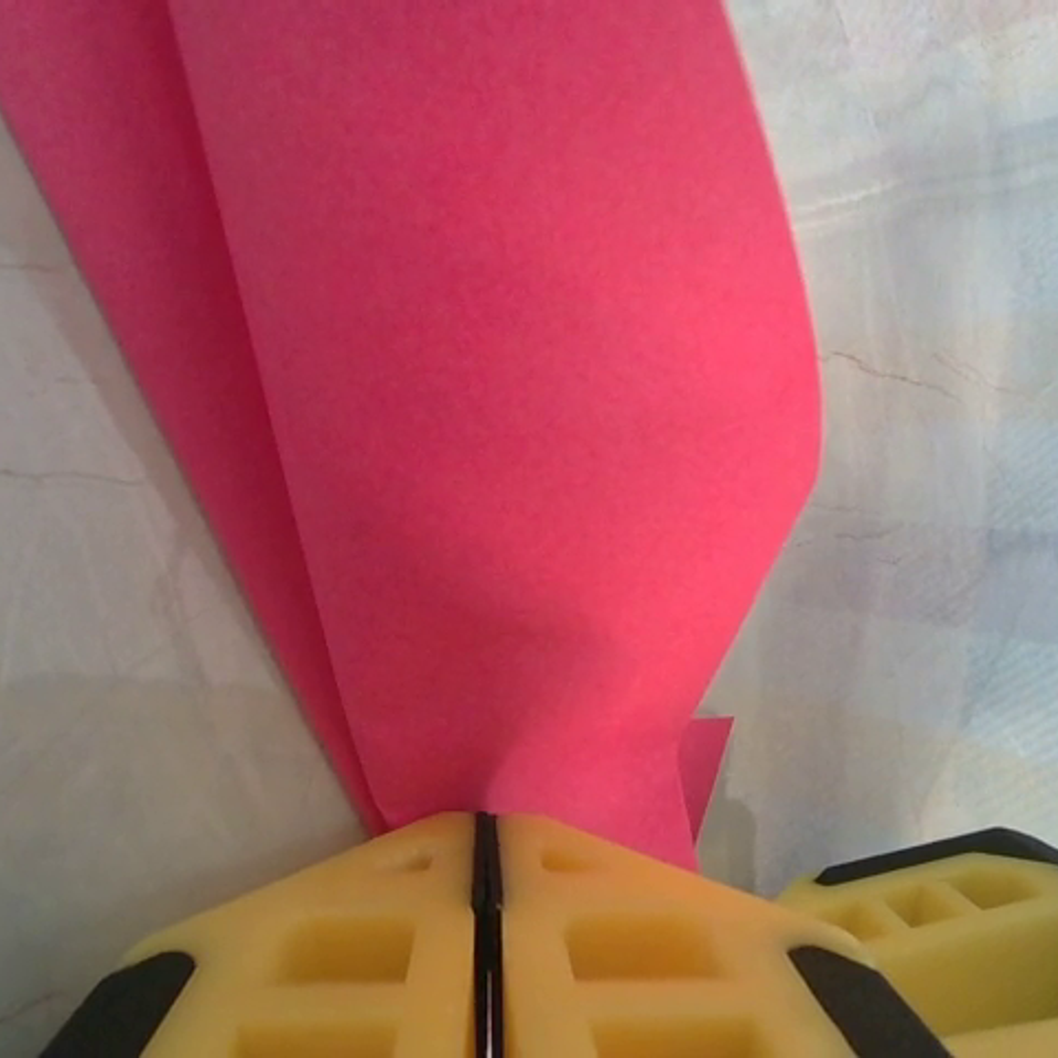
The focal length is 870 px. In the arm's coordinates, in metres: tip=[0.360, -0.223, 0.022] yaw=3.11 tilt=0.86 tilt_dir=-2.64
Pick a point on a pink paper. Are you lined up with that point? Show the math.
Pink paper: at (503, 483)
Spot straight below the gripper: (452, 845)
Error right in the picture ≈ -0.002 m
Error up in the picture ≈ 0.040 m
Picture right, in the arm's axes = (cos(yaw), sin(yaw)) = (cos(3.11), sin(3.11)) = (-1.000, 0.032)
Picture up, in the arm's axes = (-sin(yaw), cos(yaw)) = (-0.032, -1.000)
Move = error right * picture right + error up * picture up = -0.002 * (-1.000, 0.032) + 0.040 * (-0.032, -1.000) = (0.001, -0.040) m
New position = tip + move = (0.360, -0.223) + (0.001, -0.040) = (0.361, -0.263) m
Length of the move = sqrt(0.001^2 + (-0.040)^2) = 0.040 m
Lined up (within 0.02 m)? 0.040 >= 0.02, so no
